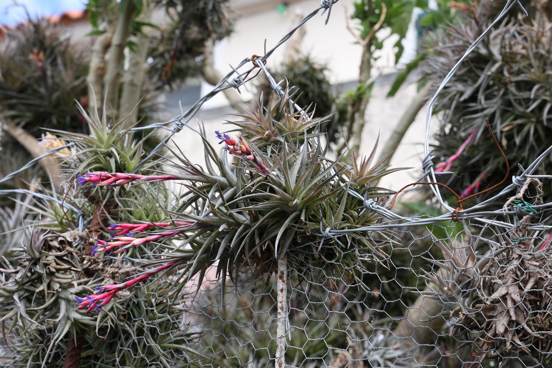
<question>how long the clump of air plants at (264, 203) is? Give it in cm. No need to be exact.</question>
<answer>32 centimeters</answer>
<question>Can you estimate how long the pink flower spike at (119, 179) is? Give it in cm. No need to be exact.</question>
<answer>11 centimeters</answer>
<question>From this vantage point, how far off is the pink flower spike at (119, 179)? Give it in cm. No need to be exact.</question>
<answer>67 centimeters</answer>
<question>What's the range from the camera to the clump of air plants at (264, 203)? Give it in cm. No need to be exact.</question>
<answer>62 centimeters</answer>
